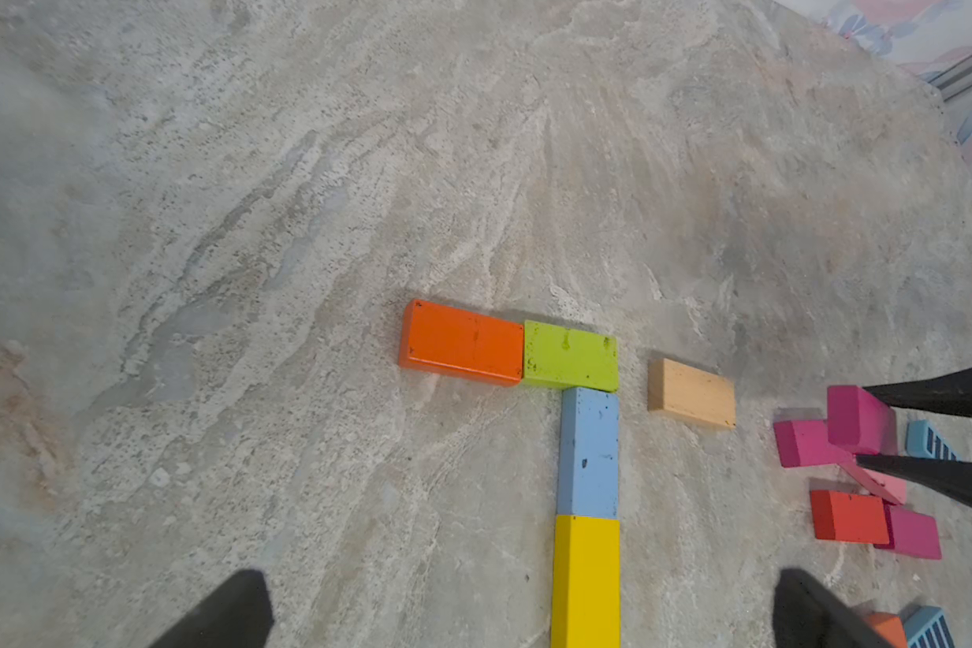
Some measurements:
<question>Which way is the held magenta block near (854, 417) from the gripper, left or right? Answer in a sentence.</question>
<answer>In this image, the held magenta block near (854, 417) sits on the gripper's right.</answer>
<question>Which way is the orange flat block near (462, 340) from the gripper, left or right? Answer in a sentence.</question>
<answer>In this image, the orange flat block near (462, 340) sits on the gripper's left.</answer>
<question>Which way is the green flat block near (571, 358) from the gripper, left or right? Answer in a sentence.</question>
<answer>In this image, the green flat block near (571, 358) sits on the gripper's right.</answer>
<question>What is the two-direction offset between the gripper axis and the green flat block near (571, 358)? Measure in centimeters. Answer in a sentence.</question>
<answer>It's 2.6 centimeters right and 7.1 centimeters down in the gripper's frame.</answer>
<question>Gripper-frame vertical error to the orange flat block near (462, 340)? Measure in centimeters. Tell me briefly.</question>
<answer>You'd move 4.9 centimeters down.</answer>
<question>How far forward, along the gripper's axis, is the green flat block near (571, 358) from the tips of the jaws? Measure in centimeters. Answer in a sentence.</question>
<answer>Moving straight along its axis, the tool tip reaches the level of the green flat block near (571, 358) after 17.5 centimeters.</answer>
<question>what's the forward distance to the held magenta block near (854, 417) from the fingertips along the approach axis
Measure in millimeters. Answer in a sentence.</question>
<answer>The remaining forward travel before the fingers are even with the held magenta block near (854, 417) is 152 millimeters.</answer>
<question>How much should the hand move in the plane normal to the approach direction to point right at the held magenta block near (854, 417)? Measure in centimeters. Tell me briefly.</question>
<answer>The gripper should go 17.1 centimeters right and 8.9 centimeters down.</answer>
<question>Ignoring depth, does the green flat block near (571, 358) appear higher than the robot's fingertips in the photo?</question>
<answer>Yes.</answer>
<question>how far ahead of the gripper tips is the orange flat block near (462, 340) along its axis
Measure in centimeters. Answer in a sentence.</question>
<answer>Projected onto the approach axis, the distance from the fingertips to the orange flat block near (462, 340) comes to 15.7 centimeters.</answer>
